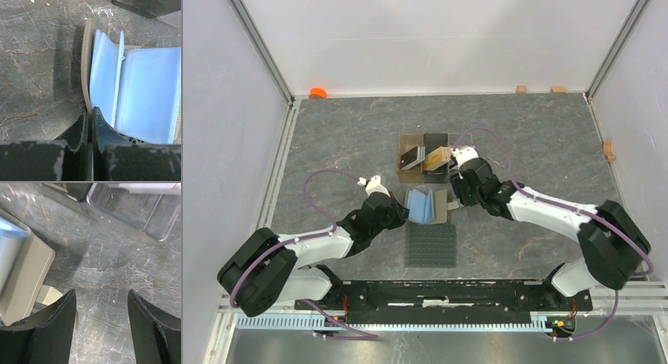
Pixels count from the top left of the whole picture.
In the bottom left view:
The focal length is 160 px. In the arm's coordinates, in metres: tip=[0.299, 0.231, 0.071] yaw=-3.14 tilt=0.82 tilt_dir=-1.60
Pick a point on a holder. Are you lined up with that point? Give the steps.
Holder: at (20, 281)
Going straight down, the gripper lands at: (100, 283)
Offset right in the picture ≈ -0.106 m
Offset up in the picture ≈ 0.003 m
Picture right, in the arm's axes = (cos(yaw), sin(yaw)) = (cos(-3.14), sin(-3.14)) = (-1.000, -0.002)
Picture up, in the arm's axes = (-sin(yaw), cos(yaw)) = (0.002, -1.000)
Move = offset right * picture right + offset up * picture up = -0.106 * (-1.000, -0.002) + 0.003 * (0.002, -1.000) = (0.106, -0.003) m
New position = tip + move = (0.299, 0.231) + (0.106, -0.003) = (0.405, 0.228) m
Distance to move = sqrt(0.106^2 + (-0.003)^2) = 0.106 m
Lined up (within 0.02 m)? 0.106 >= 0.02, so no
